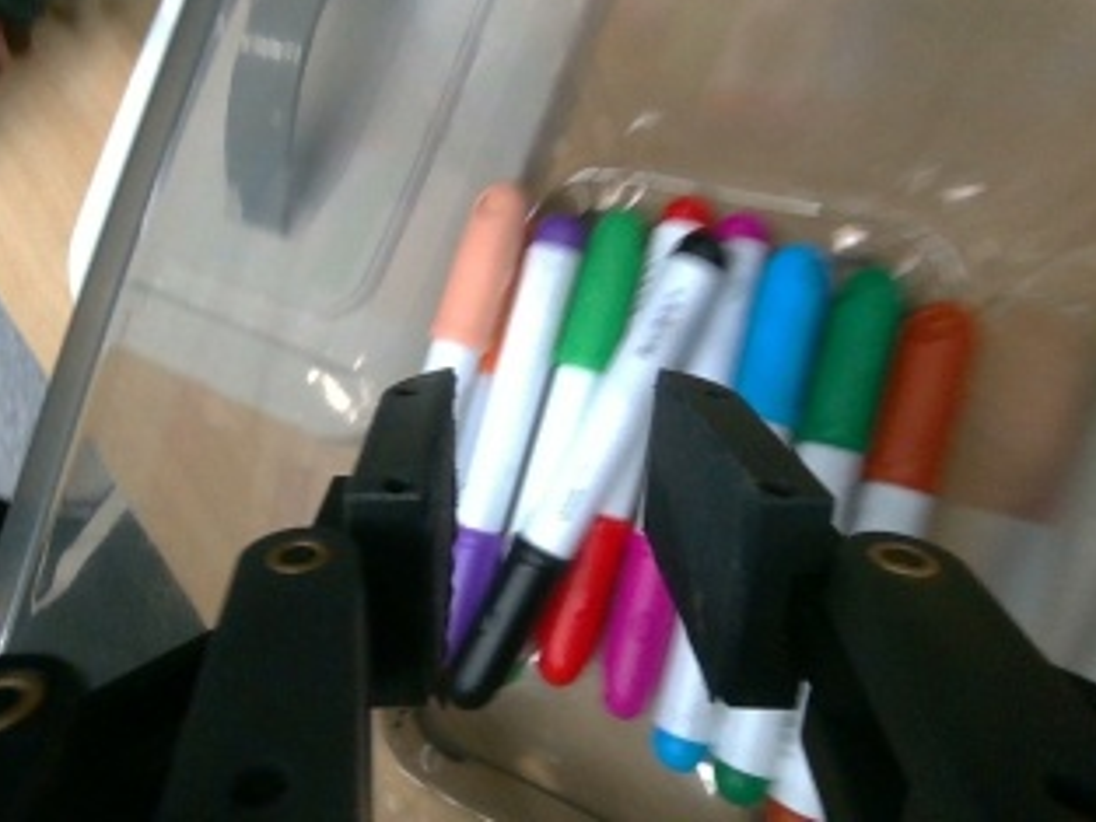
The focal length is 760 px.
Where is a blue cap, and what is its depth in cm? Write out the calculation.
Location: (793, 302)
Edges: (750, 325), (818, 342)
Apparent size = sqrt((818 - 750)^2 + (342 - 325)^2) = 70 px
Real size: about 1.7 cm
Distance from the camera = focal length * real size / apparent size = 760 * 1.7 / 70 = 18.5 cm
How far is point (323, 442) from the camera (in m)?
0.25
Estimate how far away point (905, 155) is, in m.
0.21
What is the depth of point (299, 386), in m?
0.26
